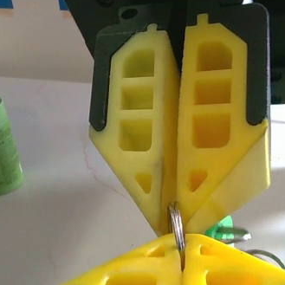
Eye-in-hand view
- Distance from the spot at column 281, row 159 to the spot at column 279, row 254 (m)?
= 0.161
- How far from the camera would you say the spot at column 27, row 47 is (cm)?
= 80.1
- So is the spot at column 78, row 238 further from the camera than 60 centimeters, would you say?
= No.
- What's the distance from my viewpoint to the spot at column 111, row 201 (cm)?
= 39.5
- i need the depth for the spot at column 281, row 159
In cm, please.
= 44.0
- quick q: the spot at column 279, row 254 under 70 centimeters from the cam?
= Yes.
